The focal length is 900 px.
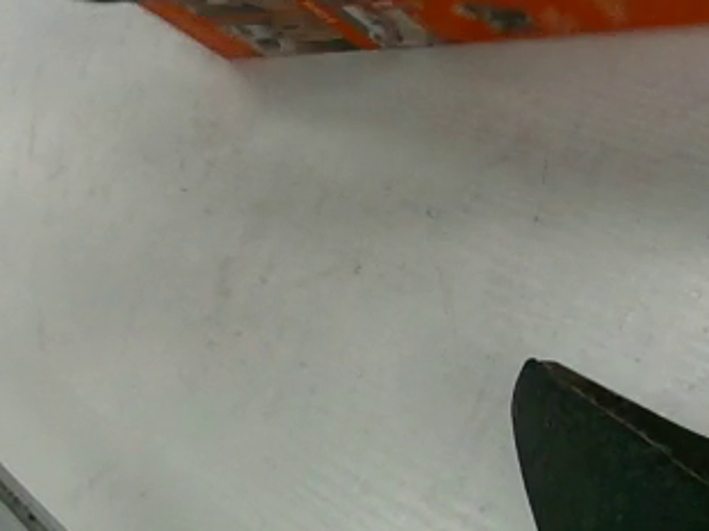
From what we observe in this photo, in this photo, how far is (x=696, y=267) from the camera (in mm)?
209

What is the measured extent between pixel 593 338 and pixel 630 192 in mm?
36

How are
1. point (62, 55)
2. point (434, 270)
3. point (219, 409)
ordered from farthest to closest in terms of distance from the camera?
point (62, 55) → point (219, 409) → point (434, 270)

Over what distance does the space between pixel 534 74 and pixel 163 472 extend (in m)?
0.161

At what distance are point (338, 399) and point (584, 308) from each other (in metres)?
0.071

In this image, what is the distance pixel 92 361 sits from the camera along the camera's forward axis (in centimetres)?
30.8

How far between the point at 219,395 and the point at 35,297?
106mm

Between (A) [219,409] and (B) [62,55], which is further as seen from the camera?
(B) [62,55]

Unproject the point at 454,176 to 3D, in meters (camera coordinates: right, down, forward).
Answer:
(0.027, -0.024, 0.248)

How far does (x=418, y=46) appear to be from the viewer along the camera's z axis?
265 millimetres

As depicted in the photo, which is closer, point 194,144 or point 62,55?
point 194,144

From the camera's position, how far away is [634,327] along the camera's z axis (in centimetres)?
21.2

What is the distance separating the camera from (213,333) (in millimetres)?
281

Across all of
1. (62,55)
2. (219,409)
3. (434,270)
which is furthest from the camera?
(62,55)

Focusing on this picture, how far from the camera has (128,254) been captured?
31.2 centimetres

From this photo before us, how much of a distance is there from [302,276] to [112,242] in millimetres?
88

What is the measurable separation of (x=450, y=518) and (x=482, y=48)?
126 millimetres

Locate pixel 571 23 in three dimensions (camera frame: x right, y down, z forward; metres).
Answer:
(0.053, -0.060, 0.231)

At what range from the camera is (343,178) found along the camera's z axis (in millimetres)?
268

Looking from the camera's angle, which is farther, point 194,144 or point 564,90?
point 194,144

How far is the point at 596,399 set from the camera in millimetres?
122

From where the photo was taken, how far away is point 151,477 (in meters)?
0.280

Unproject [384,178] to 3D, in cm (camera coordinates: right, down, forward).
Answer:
(0.8, -2.5, 26.1)
